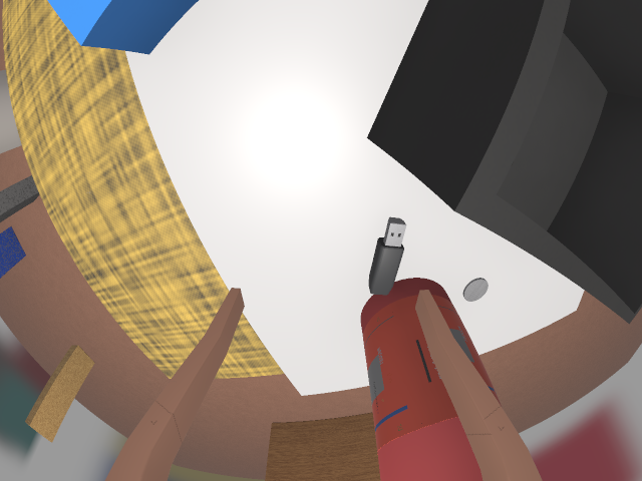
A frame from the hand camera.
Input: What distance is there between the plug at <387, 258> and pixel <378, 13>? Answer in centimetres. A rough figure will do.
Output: 11 cm
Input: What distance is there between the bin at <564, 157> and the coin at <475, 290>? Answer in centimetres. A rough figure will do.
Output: 10 cm
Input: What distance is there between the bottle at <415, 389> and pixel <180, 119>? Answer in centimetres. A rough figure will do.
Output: 15 cm
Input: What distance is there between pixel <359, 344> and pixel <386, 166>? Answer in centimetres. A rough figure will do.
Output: 12 cm
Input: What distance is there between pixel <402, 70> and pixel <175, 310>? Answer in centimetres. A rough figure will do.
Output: 19 cm
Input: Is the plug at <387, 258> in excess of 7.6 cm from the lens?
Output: yes
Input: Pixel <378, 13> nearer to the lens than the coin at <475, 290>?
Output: yes
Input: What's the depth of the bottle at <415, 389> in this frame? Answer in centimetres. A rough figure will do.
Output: 9 cm
